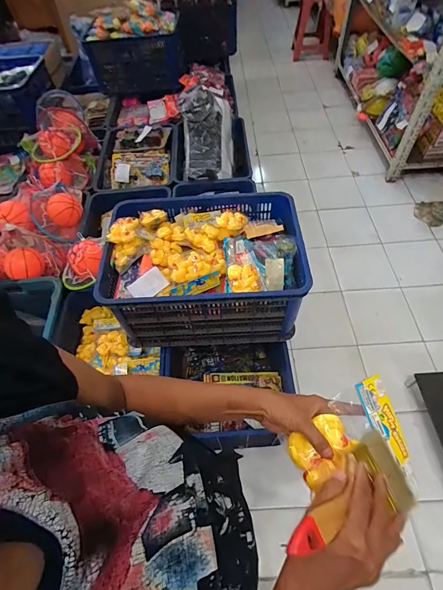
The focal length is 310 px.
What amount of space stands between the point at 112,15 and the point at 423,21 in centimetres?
189.1

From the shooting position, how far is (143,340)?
1093mm

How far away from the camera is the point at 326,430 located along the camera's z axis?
38.8cm

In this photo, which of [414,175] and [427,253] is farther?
[414,175]

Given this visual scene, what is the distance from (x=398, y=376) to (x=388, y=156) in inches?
53.40

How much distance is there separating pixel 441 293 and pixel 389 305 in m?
0.305

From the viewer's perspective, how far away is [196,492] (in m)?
0.259

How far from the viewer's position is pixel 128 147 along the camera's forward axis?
74.33 inches

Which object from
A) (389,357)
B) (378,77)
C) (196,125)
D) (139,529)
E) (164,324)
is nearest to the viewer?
(139,529)

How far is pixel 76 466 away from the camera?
0.666 ft

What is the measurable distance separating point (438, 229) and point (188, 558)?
203.8 centimetres

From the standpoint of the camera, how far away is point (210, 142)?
1708 mm

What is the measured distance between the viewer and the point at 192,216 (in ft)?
3.531

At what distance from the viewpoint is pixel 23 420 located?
18.9 centimetres

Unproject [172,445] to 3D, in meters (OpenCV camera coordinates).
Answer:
(-0.042, 0.128, 0.267)

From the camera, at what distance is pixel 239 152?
179.1 centimetres

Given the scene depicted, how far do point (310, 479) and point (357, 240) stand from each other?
63.59 inches

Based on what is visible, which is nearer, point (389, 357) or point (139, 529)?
point (139, 529)

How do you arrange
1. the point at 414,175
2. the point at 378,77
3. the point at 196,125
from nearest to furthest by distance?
the point at 196,125
the point at 414,175
the point at 378,77

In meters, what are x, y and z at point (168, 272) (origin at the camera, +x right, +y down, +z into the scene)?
(-0.165, -0.069, 0.968)

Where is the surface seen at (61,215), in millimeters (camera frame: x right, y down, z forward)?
(-805, -397, 1576)

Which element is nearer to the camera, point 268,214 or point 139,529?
point 139,529

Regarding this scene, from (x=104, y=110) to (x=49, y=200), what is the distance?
1122mm
